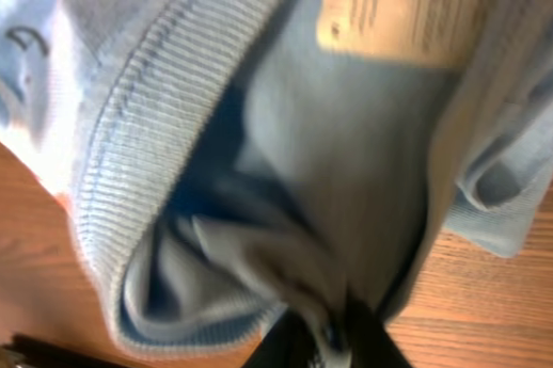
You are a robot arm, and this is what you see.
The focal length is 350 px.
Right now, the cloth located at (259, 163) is 4.9 centimeters from the gripper tips.
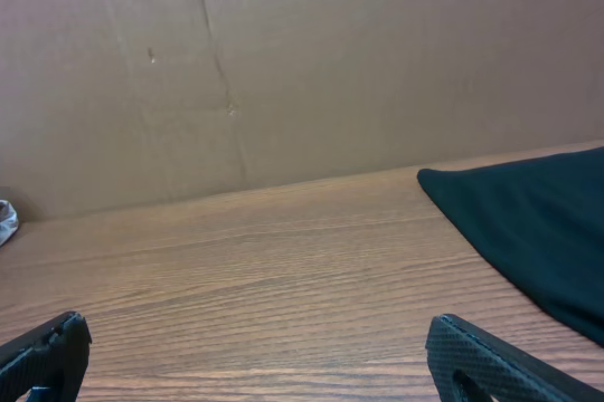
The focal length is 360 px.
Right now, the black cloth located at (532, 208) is 44.8 centimeters from the gripper tips.
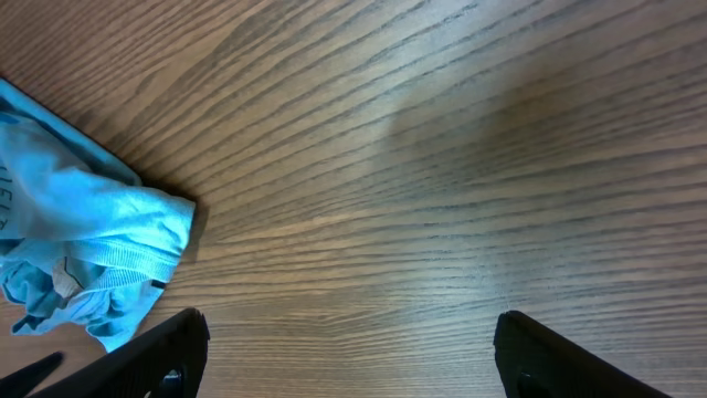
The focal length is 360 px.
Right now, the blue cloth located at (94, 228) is 23.1 centimeters from the gripper tips.
